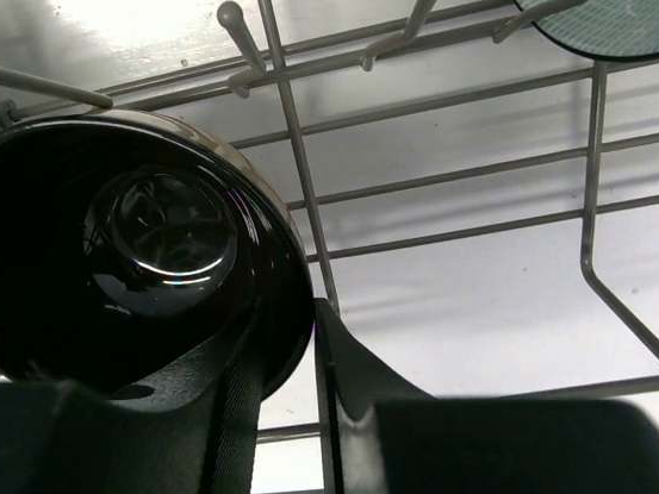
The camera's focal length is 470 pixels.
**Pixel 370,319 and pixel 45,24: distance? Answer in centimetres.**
20.1

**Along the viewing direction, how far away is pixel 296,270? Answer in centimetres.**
14.4

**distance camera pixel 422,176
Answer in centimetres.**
21.5

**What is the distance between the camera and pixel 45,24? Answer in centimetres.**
18.3

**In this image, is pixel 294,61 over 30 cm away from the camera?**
nope

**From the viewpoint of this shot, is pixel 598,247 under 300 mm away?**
yep

